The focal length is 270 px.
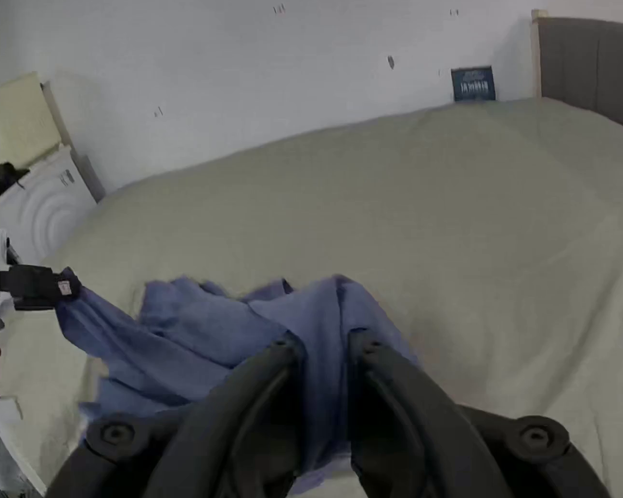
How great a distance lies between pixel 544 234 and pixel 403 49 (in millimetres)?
819

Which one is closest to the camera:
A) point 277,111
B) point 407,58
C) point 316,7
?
point 316,7

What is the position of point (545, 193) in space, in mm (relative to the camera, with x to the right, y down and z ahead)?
(378, -77, 327)

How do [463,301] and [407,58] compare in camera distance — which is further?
[407,58]

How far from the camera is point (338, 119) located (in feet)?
3.092

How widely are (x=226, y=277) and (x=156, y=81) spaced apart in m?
0.999

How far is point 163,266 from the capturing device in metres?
0.495

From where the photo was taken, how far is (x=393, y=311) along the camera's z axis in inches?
11.55

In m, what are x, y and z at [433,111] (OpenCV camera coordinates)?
(0.403, -0.449, 0.763)

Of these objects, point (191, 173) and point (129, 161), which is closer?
point (191, 173)

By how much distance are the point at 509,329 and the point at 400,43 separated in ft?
3.094

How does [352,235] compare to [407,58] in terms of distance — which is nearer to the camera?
[352,235]

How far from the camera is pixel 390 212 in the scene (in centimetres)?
42.7

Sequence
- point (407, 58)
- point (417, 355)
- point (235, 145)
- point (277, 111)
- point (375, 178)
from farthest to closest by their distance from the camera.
point (235, 145)
point (277, 111)
point (407, 58)
point (375, 178)
point (417, 355)

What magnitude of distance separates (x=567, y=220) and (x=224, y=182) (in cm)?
81.3

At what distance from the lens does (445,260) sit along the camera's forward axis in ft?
1.046

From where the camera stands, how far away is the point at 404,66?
2.547ft

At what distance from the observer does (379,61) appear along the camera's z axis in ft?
2.556

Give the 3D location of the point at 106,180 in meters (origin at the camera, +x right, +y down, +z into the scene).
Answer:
(-1.168, -0.334, 1.233)

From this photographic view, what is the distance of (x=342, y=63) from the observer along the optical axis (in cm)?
79.9

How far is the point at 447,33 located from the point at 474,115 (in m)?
0.358

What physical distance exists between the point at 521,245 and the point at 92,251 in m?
1.038

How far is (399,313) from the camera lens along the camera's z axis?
0.947 ft
